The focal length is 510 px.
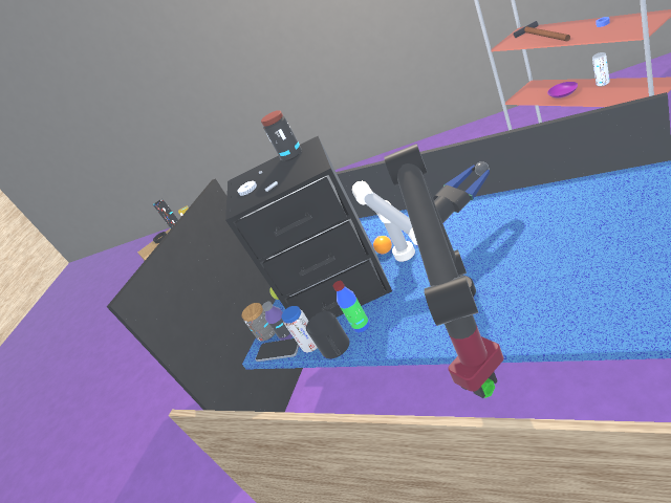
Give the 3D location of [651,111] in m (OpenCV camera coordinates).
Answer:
(0.920, -0.407, 1.482)

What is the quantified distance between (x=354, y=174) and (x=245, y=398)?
1015 millimetres

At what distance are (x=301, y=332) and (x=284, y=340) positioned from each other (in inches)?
6.09

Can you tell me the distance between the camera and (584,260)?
134.7 cm

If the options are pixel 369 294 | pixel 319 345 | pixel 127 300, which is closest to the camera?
pixel 319 345

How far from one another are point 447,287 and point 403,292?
2.284 ft

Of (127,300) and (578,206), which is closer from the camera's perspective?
(578,206)

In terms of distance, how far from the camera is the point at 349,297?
143.6 cm

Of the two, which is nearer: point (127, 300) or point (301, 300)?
point (301, 300)

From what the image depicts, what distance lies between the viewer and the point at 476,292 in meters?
1.424

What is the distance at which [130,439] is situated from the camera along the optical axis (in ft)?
8.574

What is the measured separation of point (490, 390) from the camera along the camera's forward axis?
3.302ft

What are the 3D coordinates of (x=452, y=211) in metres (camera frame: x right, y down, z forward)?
(0.346, -0.119, 1.505)

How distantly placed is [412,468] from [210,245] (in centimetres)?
122.7

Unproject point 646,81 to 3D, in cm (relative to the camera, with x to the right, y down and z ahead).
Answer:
(128.7, -70.5, 210.7)

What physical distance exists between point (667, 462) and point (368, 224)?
1.254m

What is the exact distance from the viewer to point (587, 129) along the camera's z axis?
1570mm

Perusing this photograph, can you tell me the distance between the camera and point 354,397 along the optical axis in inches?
86.61

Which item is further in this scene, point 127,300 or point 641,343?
point 127,300

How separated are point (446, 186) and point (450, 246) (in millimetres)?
317

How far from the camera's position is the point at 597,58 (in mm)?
2158

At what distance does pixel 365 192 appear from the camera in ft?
4.987

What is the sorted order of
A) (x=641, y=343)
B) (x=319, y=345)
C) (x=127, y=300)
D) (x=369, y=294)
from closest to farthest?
(x=641, y=343) < (x=319, y=345) < (x=369, y=294) < (x=127, y=300)
